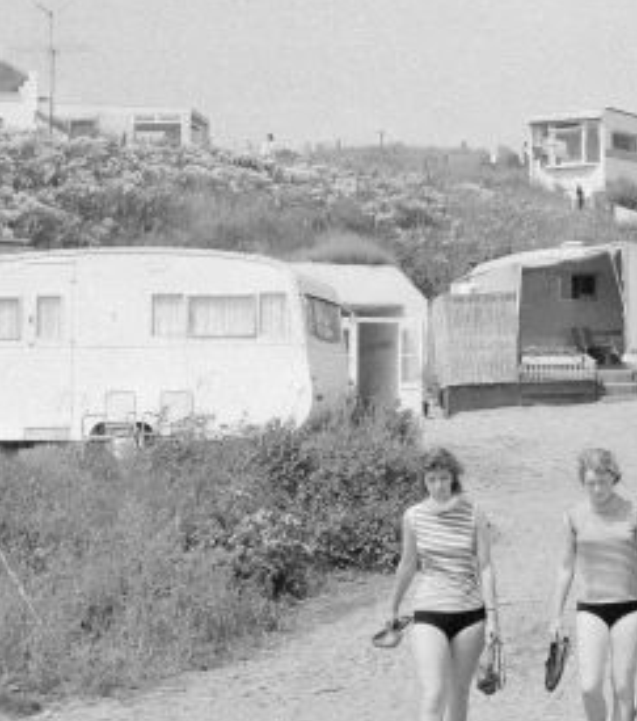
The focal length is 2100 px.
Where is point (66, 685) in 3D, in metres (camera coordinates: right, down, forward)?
(-1.59, 2.04, 13.45)

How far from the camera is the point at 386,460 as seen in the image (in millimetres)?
17961

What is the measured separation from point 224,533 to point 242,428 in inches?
124

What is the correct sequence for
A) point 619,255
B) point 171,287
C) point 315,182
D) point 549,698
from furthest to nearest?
point 315,182, point 619,255, point 171,287, point 549,698

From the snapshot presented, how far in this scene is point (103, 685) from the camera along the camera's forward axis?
13.6 meters

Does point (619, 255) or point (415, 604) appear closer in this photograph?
point (415, 604)

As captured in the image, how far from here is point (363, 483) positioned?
17602 millimetres

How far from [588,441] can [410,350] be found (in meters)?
5.51

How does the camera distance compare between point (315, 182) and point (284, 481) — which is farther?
point (315, 182)

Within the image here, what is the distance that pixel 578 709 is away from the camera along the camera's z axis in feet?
41.0

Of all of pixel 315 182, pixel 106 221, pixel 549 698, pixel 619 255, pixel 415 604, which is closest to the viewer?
pixel 415 604

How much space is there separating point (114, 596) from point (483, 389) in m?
14.5

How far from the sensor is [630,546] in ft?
29.9

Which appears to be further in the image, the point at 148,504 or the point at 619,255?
the point at 619,255

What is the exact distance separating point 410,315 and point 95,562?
14.1 meters

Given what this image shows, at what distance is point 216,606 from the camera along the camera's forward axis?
14.9 metres

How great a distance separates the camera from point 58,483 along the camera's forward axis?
17233mm

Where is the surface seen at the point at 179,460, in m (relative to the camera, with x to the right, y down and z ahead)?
(-1.19, 0.85, 18.19)

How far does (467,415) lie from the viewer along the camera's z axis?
27.1 meters

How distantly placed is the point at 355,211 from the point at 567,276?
363 inches

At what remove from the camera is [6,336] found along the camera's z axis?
20.9 m

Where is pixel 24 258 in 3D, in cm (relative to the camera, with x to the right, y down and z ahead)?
(-292, -102, 2090)

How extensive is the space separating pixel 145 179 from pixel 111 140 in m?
4.86
